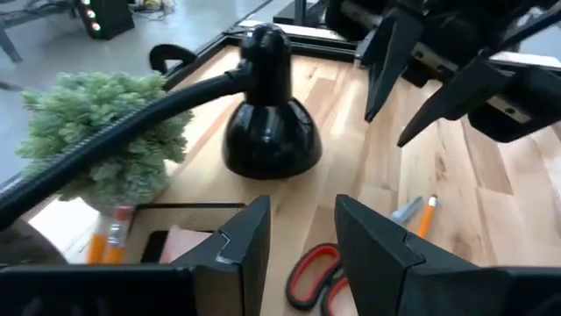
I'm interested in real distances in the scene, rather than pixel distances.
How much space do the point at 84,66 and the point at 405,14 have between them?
3.049m

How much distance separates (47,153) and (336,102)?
40.9 cm

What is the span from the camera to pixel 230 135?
1.101 feet

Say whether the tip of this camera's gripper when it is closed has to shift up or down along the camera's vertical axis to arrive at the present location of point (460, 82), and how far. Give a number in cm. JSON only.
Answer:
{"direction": "up", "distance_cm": 7.4}

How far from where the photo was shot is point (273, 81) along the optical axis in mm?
304

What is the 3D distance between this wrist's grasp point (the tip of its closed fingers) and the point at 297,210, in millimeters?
226

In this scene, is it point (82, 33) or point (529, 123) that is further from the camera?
point (82, 33)

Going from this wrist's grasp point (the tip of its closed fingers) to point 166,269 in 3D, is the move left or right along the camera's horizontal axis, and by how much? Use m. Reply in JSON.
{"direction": "left", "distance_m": 0.024}

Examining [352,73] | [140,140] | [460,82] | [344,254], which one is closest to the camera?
[344,254]

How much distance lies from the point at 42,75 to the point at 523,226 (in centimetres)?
317.2

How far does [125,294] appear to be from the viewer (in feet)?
0.115

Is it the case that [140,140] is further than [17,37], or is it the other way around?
[17,37]

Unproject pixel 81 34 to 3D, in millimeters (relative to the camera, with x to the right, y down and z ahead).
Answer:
(-2185, -1364, 3051)

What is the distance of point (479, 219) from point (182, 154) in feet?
1.130

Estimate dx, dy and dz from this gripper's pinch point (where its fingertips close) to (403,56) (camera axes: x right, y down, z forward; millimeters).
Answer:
(73, -90, 85)

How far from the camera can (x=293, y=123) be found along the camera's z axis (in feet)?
1.079

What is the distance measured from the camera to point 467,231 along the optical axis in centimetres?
30.9

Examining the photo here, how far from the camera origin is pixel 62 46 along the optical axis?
2804 mm

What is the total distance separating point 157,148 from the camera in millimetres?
268

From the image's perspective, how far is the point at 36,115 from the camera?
0.812ft

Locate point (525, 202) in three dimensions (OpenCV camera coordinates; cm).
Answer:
(29.4, 5.1, 33.9)

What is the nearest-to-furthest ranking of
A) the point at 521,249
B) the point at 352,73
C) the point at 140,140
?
the point at 140,140 < the point at 521,249 < the point at 352,73

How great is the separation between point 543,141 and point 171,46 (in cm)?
66.7

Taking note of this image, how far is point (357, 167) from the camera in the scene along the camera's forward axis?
38.5 centimetres

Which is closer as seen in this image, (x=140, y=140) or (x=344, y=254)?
(x=344, y=254)

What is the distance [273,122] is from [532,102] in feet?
0.734

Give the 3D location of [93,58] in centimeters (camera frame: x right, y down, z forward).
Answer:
(-175.8, -94.8, 261.6)
